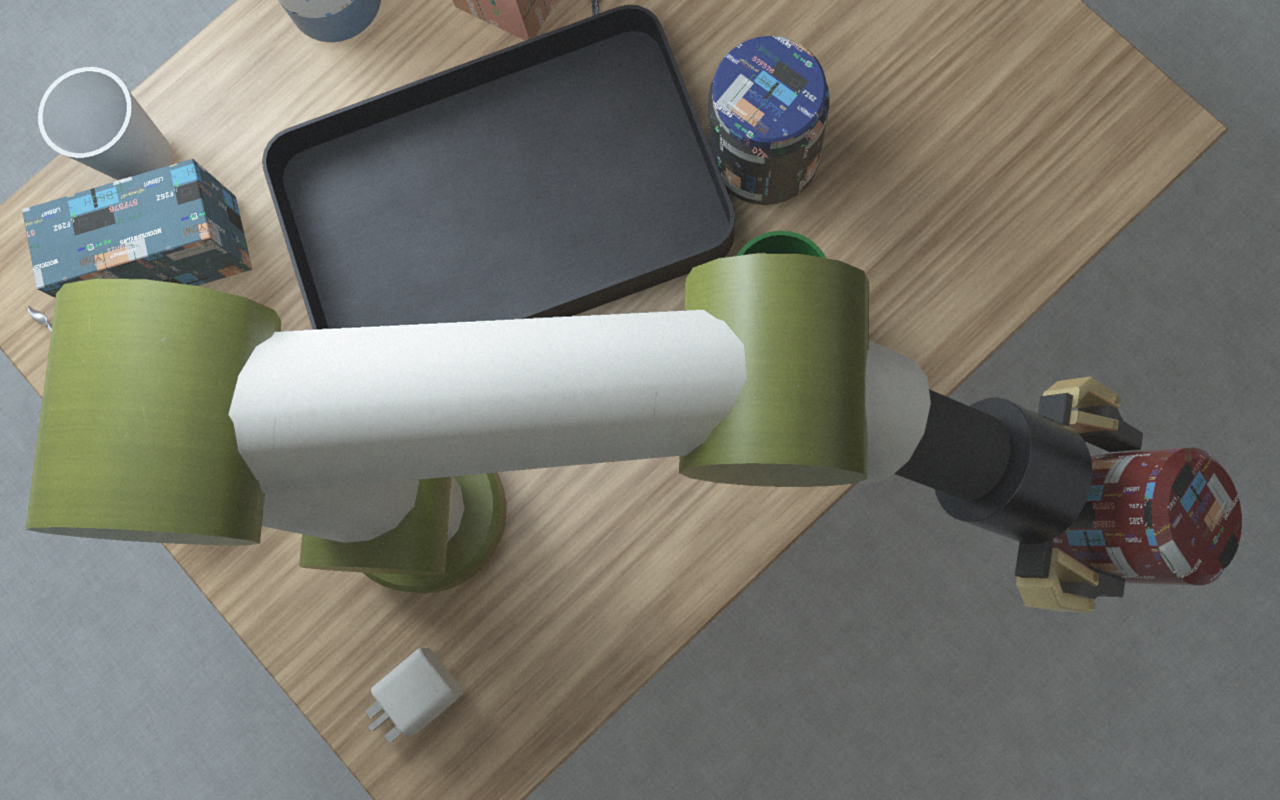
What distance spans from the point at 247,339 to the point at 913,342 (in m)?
0.54

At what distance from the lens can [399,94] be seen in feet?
3.05

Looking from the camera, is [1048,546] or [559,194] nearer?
[1048,546]

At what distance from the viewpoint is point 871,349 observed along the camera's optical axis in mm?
603

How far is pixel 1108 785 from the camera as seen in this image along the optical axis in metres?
1.42

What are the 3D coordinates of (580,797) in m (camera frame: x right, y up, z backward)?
(-0.070, -0.469, -1.461)

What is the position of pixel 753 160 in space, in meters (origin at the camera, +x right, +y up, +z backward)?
(0.077, 0.163, -0.840)

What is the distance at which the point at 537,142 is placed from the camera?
3.111ft

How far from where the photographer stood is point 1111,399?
0.71 m

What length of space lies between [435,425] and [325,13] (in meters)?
0.54

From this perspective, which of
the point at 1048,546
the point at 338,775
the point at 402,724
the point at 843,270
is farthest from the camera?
the point at 338,775

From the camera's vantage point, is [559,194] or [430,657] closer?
[430,657]

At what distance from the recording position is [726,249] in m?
0.91

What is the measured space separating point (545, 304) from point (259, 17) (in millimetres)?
337

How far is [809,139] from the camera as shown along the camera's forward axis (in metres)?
0.83

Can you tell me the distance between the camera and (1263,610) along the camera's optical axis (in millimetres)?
1442

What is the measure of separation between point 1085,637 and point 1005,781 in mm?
192

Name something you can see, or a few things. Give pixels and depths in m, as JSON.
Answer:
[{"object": "box", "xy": [140, 231], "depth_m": 0.876}]
